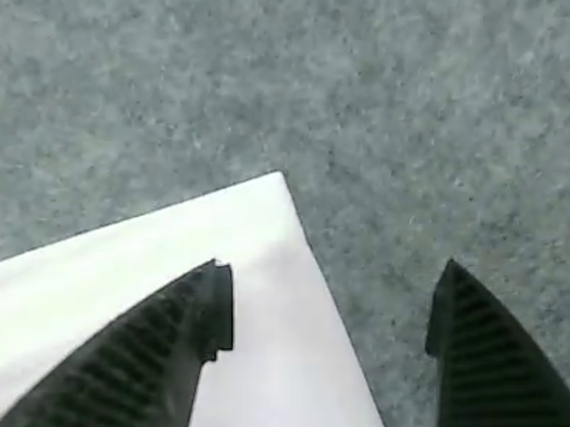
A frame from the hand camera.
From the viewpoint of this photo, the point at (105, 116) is 138 mm away.
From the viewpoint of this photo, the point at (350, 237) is 147 mm away.
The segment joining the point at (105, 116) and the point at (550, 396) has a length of 101 mm.
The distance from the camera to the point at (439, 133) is 143 mm.
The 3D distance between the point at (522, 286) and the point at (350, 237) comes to 43 mm.
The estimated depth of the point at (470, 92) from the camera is 141 mm.
